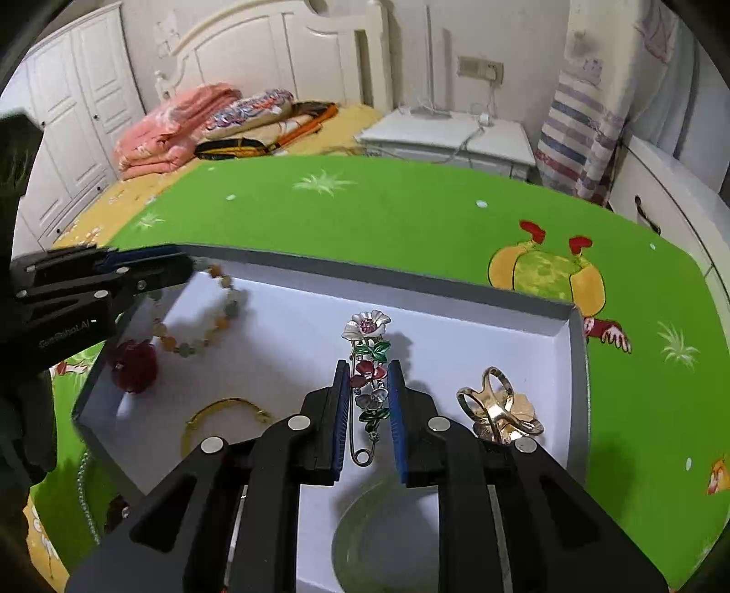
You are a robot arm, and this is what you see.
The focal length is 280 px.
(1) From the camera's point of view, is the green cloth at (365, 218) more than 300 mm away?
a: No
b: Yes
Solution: a: No
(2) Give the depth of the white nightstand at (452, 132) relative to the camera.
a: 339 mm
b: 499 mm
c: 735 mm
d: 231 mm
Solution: c: 735 mm
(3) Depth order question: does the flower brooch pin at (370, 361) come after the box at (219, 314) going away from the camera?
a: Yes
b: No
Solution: b: No
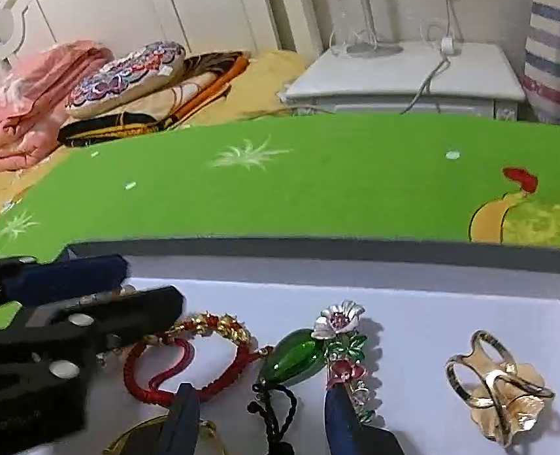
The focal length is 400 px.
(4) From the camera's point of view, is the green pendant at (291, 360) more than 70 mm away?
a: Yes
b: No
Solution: a: Yes
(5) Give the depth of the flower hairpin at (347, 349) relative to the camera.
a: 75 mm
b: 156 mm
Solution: b: 156 mm
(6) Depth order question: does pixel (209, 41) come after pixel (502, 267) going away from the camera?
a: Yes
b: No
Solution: a: Yes
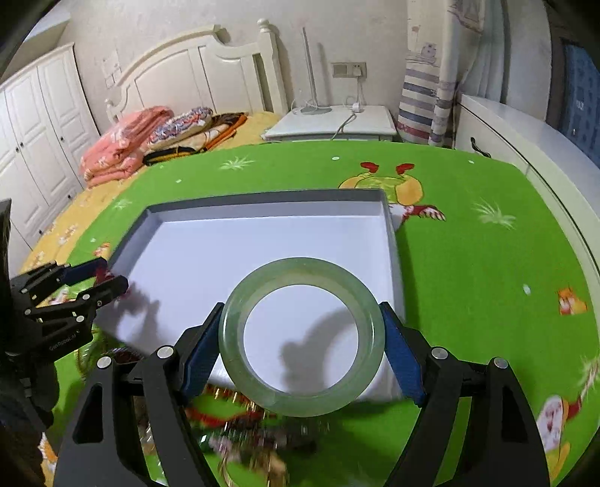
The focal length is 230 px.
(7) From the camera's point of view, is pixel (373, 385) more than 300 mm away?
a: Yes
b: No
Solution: b: No
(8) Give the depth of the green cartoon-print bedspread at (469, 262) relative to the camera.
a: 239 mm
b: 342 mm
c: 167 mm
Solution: c: 167 mm
